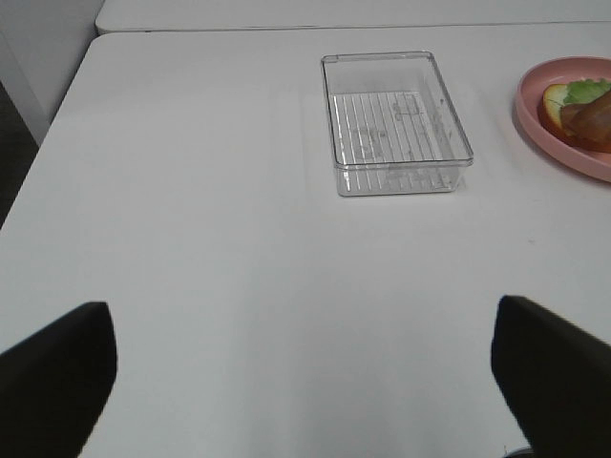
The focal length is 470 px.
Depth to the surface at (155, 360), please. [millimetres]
368 millimetres.
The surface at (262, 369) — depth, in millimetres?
362 millimetres.
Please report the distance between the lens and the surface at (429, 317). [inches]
15.4 inches.
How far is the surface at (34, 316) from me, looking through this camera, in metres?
0.394 metres.
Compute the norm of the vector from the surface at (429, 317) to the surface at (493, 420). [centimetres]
8.6 centimetres.
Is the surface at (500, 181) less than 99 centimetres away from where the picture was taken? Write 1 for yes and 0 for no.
1
